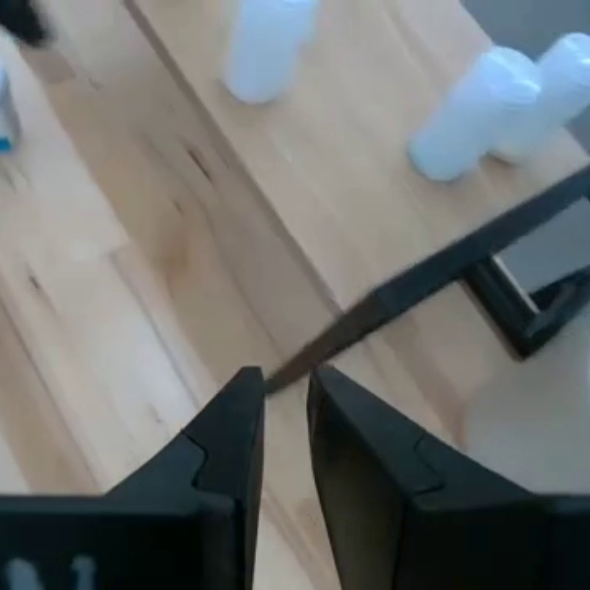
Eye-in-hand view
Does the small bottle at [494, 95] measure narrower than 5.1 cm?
yes
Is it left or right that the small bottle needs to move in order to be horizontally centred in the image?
left
